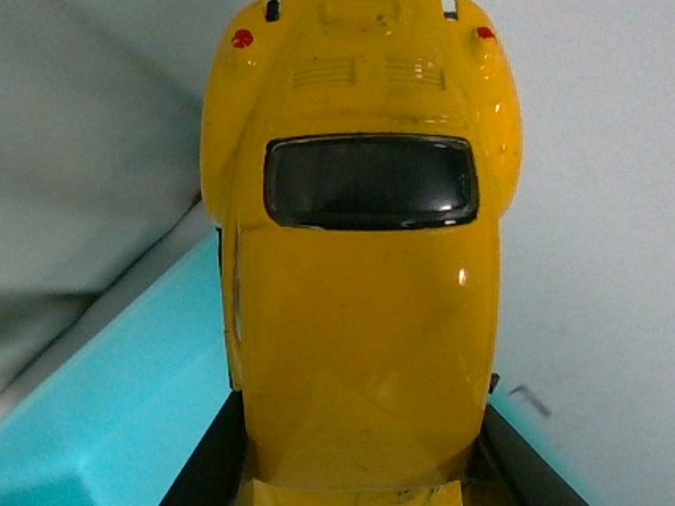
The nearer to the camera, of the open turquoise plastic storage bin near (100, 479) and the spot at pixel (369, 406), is the spot at pixel (369, 406).
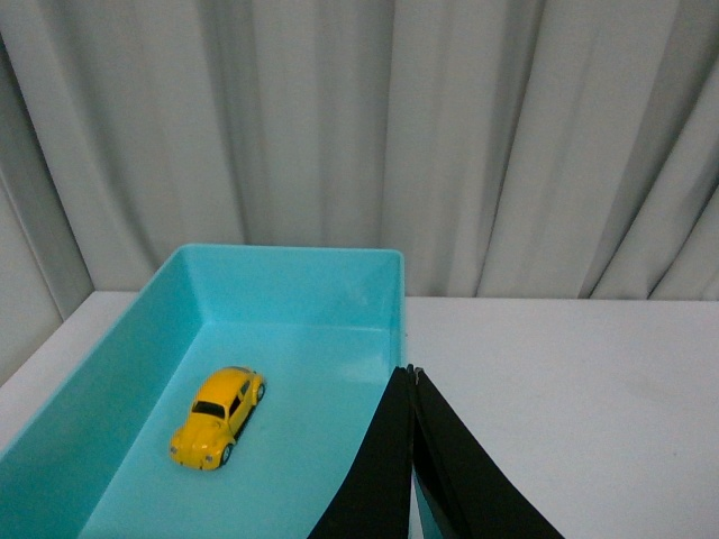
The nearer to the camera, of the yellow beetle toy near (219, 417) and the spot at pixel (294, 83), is the yellow beetle toy near (219, 417).
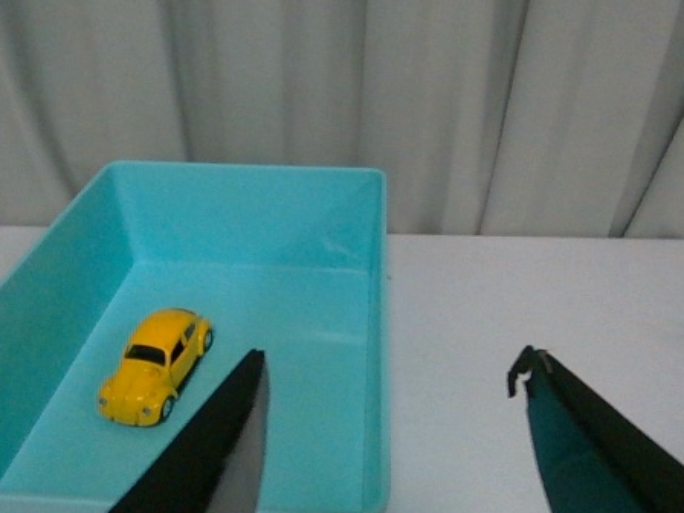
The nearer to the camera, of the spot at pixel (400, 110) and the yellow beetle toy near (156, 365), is the yellow beetle toy near (156, 365).
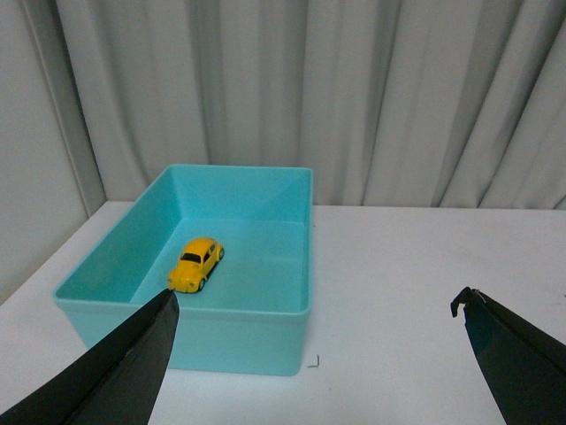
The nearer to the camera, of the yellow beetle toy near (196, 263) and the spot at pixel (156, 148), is the yellow beetle toy near (196, 263).
